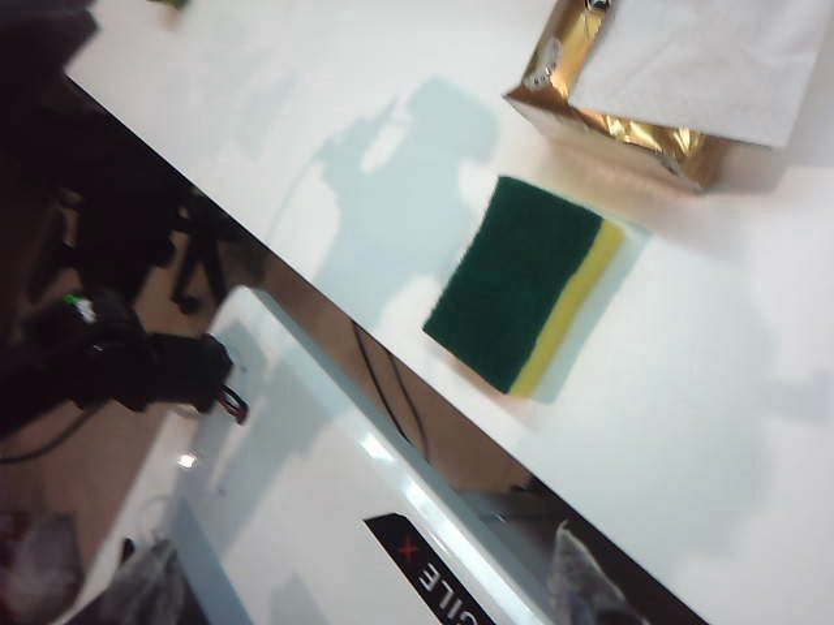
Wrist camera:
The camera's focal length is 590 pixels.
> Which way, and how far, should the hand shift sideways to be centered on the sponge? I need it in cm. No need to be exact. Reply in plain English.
About 6 centimetres right.
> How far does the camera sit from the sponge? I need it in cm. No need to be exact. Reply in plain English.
Depth: 30 centimetres.
